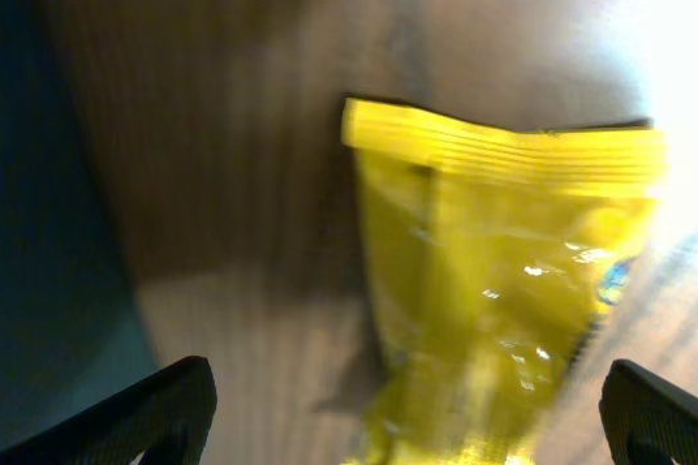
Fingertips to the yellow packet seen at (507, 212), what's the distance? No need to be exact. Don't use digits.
four centimetres

